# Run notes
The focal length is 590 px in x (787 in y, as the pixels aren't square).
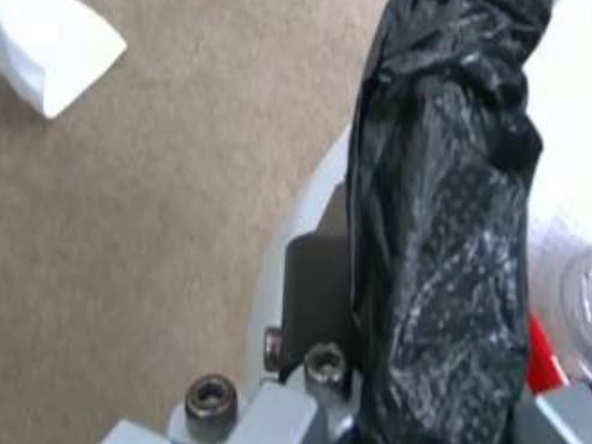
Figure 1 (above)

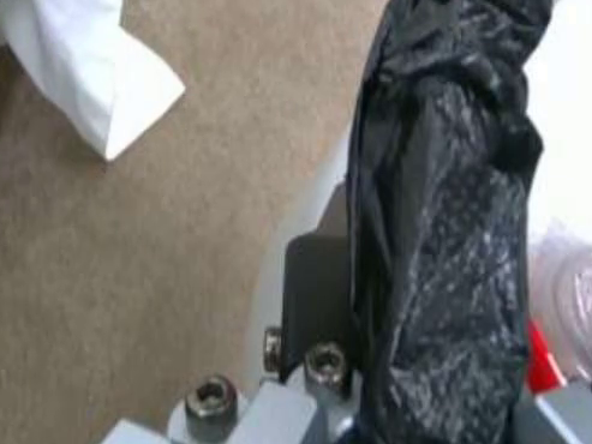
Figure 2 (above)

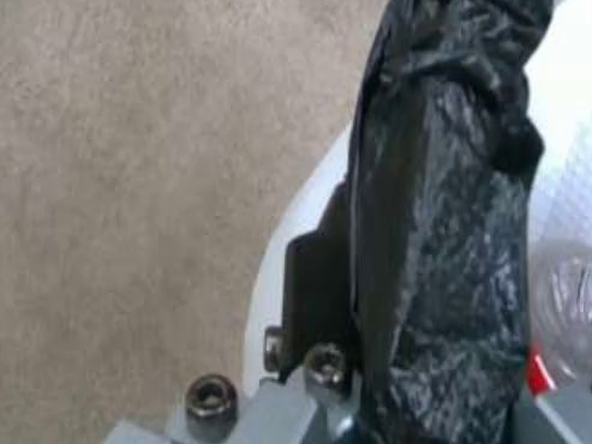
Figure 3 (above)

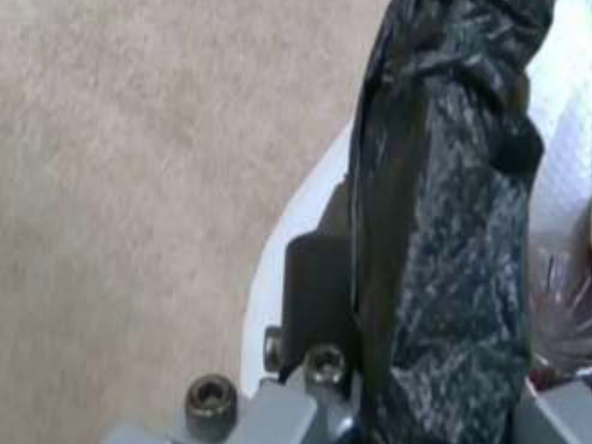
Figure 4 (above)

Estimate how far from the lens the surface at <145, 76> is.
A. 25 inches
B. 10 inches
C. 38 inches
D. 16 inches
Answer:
A.
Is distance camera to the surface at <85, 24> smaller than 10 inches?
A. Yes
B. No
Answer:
B.
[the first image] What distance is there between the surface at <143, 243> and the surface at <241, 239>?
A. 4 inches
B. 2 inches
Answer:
A.
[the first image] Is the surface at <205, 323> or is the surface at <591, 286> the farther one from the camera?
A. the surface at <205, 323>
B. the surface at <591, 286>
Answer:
A.
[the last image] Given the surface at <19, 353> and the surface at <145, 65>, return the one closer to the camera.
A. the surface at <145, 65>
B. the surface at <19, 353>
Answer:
B.
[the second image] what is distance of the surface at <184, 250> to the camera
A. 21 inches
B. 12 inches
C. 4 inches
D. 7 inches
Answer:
A.
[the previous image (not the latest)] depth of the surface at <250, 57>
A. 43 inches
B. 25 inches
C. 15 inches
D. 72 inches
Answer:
B.
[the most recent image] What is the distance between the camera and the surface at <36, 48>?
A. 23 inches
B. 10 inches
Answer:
A.
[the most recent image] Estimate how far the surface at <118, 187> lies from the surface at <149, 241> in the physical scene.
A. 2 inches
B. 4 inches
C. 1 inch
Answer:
A.
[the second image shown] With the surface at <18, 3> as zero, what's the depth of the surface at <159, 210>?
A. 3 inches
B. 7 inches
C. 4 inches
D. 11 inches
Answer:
C.
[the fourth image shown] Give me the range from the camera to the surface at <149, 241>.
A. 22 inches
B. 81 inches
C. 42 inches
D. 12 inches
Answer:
A.
